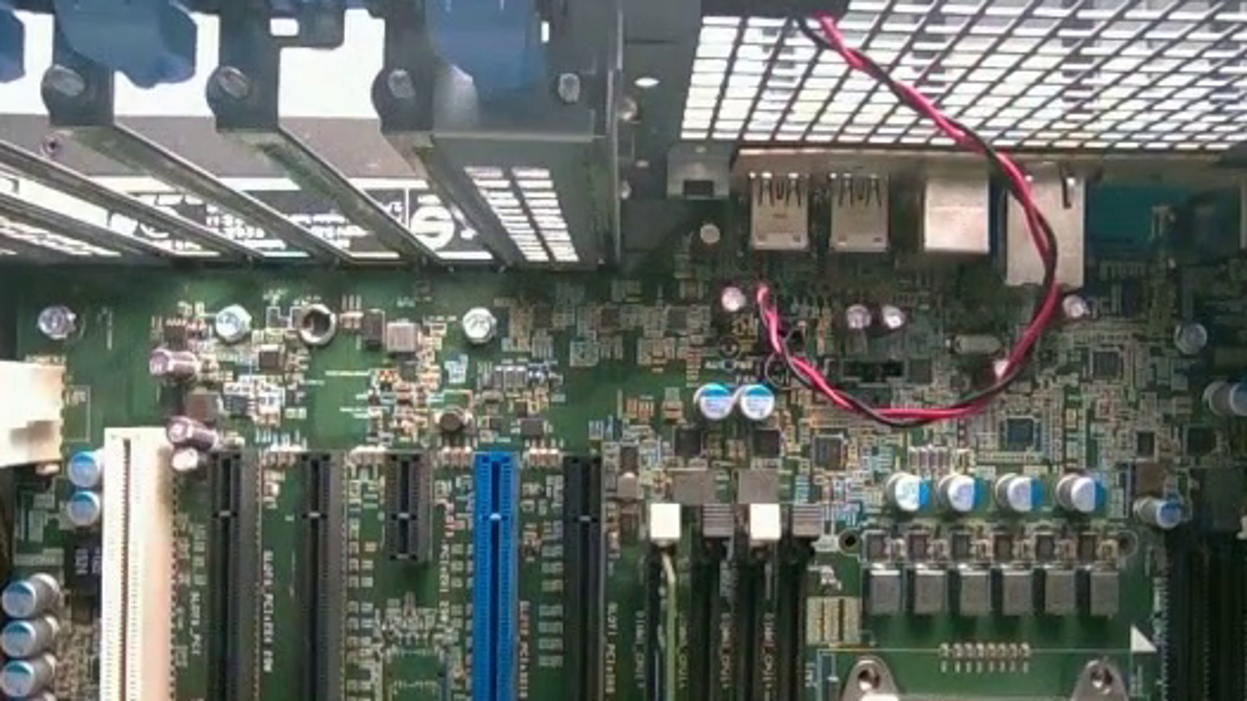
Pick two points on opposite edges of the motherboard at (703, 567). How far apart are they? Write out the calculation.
Real size ≈ 26.7 cm
Opposite edges: (63, 593), (1177, 549)
Apparent size = √((1177 − 63)² + (593 − 549)²) = 1115 px
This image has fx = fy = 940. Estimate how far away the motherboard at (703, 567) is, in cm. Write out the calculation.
Distance from the camera = focal length × real size / apparent size = 940 × 26.7 / 1115 = 22.5 cm
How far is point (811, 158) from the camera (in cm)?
19.4
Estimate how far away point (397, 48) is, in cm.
11.3
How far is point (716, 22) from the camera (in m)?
0.131
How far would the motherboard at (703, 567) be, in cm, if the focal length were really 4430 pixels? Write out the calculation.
Distance from the camera = focal length × real size / apparent size = 4430 × 26.7 / 1115 = 106.1 cm
